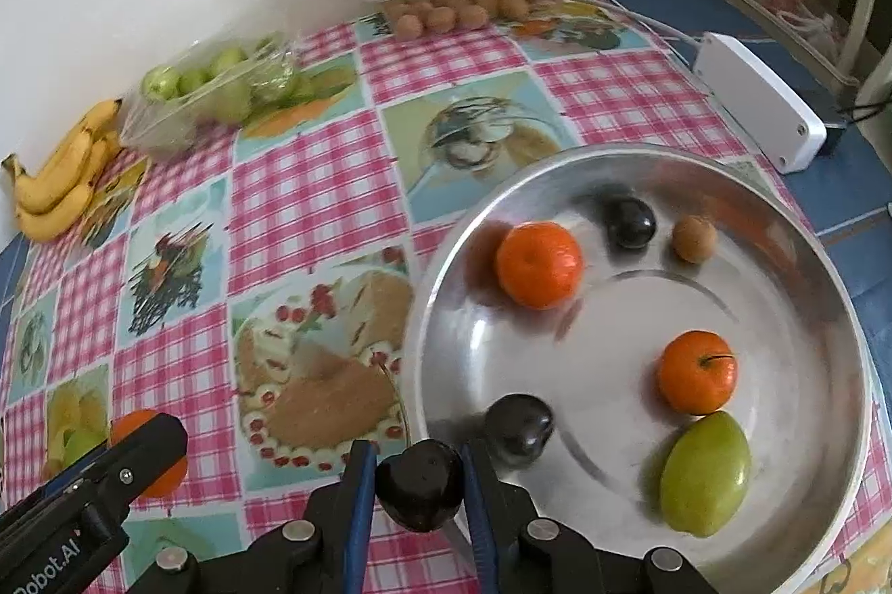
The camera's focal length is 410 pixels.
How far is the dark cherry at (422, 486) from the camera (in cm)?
11.5
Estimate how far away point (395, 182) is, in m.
0.241
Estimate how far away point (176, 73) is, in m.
0.308
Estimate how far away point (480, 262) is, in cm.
18.8
